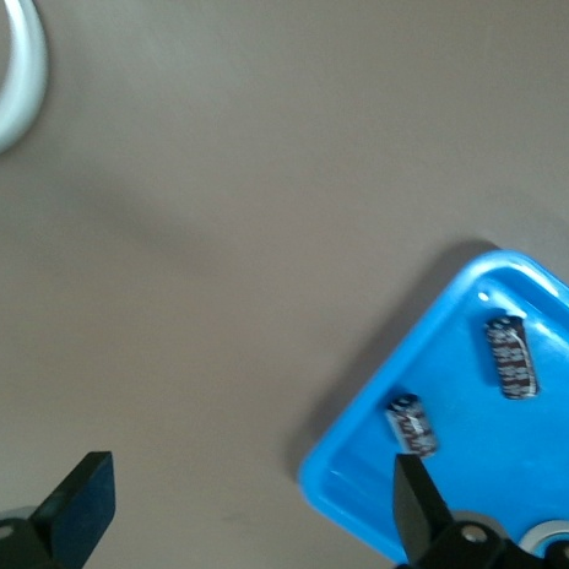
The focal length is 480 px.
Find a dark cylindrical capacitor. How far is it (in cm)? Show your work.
Position in the image: (507, 337)
Opposite edges: (501, 316), (522, 397)
Apparent size = sqrt((522 - 501)^2 + (397 - 316)^2) = 84 px
Physical size: about 6.5 cm
Distance from the camera = focal length * physical size / apparent size = 480 * 6.5 / 84 = 37.1 cm
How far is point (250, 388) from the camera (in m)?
0.41
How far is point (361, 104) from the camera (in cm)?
35.4
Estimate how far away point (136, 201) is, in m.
0.38
